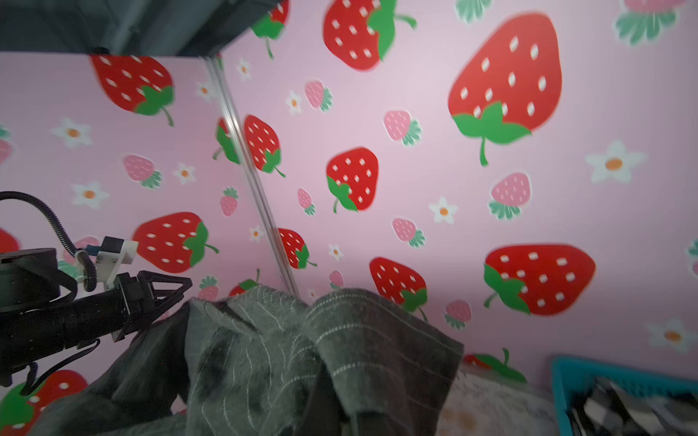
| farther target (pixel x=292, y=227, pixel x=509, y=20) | Pixel x=292, y=227. |
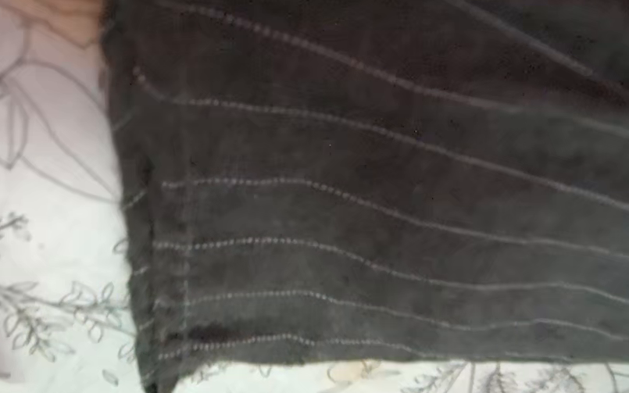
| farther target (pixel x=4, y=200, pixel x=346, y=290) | Pixel x=346, y=290. |
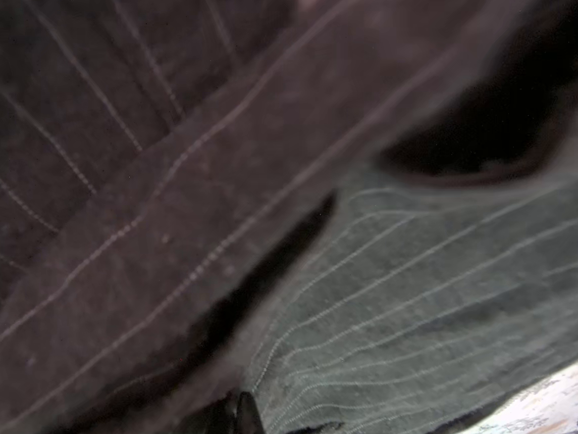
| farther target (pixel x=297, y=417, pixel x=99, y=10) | Pixel x=297, y=417. |
